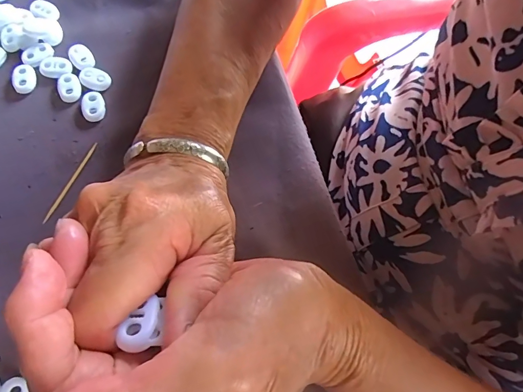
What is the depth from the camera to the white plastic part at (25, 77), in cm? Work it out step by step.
Opposite edges: (23, 64), (23, 94)
Physical span across the line of sight ~ 2.1 cm
Span in pixels = 94 - 64 = 30 px
Focal length ~ 380 px
Distance from the camera = focal length * physical span / span in pixels = 380 * 2.1 / 30 = 26.6 cm
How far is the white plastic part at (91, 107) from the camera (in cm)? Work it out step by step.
Opposite edges: (93, 91), (93, 122)
Physical span across the line of sight ~ 2.1 cm
Span in pixels = 122 - 91 = 31 px
Distance from the camera = focal length * physical span / span in pixels = 380 * 2.1 / 31 = 25.7 cm
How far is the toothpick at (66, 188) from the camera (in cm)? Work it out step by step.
Opposite edges: (97, 143), (43, 223)
Physical span across the line of sight ~ 6.1 cm
Span in pixels = sqrt((97 - 43)**2 + (223 - 143)**2) = 97 px
Distance from the camera = focal length * physical span / span in pixels = 380 * 6.1 / 97 = 23.9 cm
